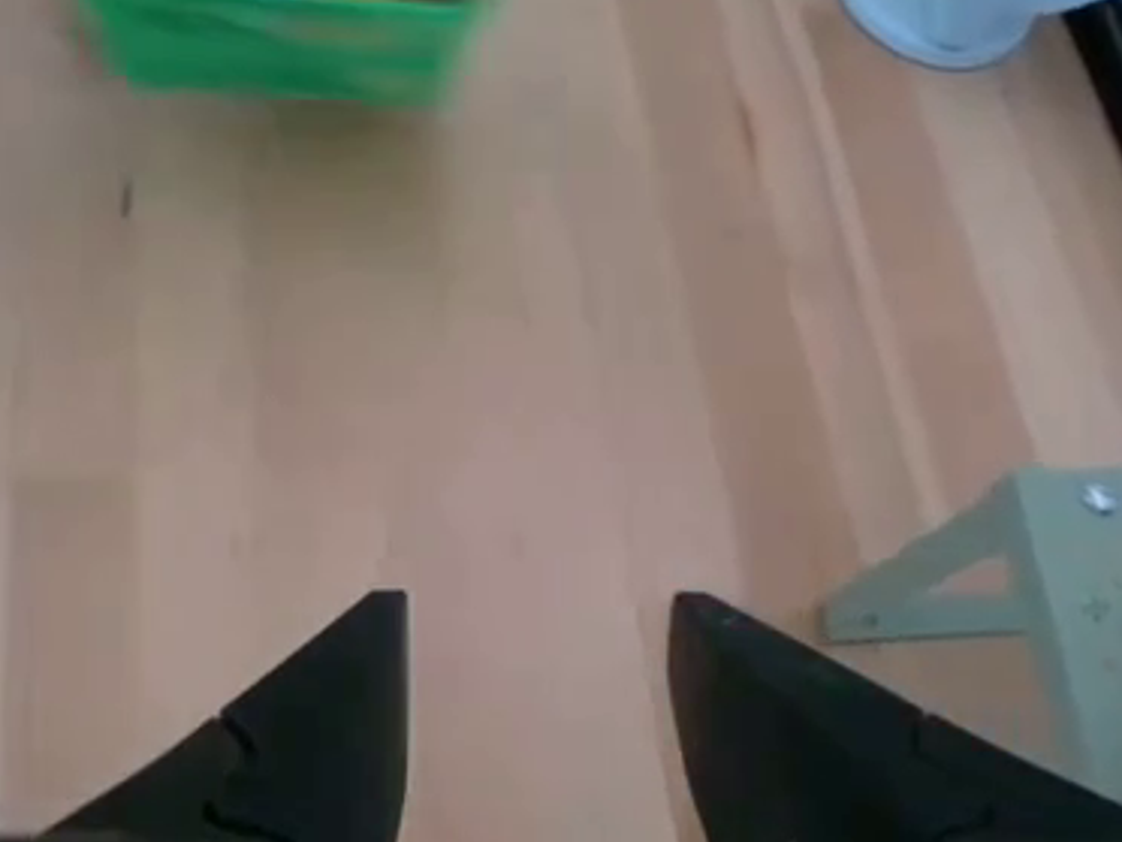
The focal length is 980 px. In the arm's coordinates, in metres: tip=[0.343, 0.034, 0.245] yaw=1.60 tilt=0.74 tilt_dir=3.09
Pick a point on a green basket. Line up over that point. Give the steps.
Green basket: at (272, 40)
Spot straight below the gripper: (436, 788)
Error right in the image ≈ -0.073 m
Error up in the image ≈ 0.282 m
Image right, in the arm's axes = (cos(yaw), sin(yaw)) = (cos(1.60), sin(1.60)) = (-0.029, 1.000)
Image up, in the arm's axes = (-sin(yaw), cos(yaw)) = (-1.000, -0.029)
Move = error right × image right + error up × image up = -0.073 × (-0.029, 1.000) + 0.282 × (-1.000, -0.029) = (-0.280, -0.081) m
Target = tip + move = (0.343, 0.034) + (-0.280, -0.081) = (0.063, -0.047) m
Distance to move = √((-0.280)² + (-0.081)²) = 0.291 m
Lined up already (within 0.02 m)? 0.291 ≥ 0.02, so no
